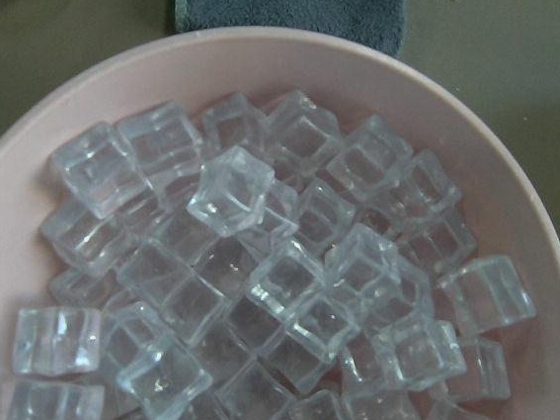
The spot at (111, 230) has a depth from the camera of 16.3 centimeters.
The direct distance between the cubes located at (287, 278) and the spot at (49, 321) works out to 8.5 centimeters.
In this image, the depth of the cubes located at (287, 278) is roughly 17.4 centimeters.
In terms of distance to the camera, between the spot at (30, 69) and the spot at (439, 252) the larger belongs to the spot at (30, 69).
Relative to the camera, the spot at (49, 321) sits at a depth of 15.6 centimeters.
